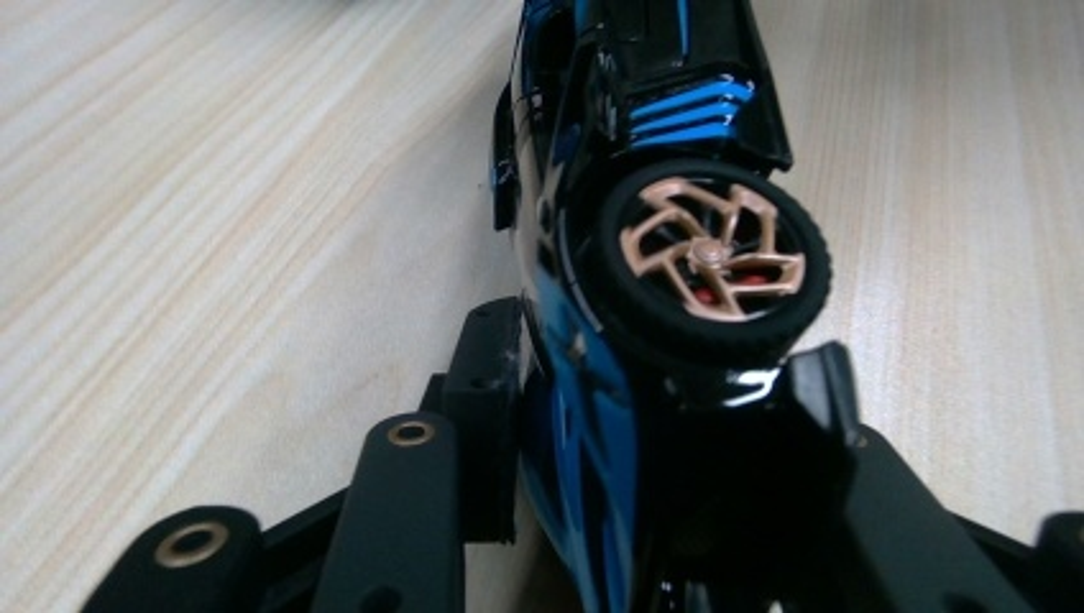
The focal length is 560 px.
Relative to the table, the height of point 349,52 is 0 centimetres.
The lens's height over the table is 11 centimetres.
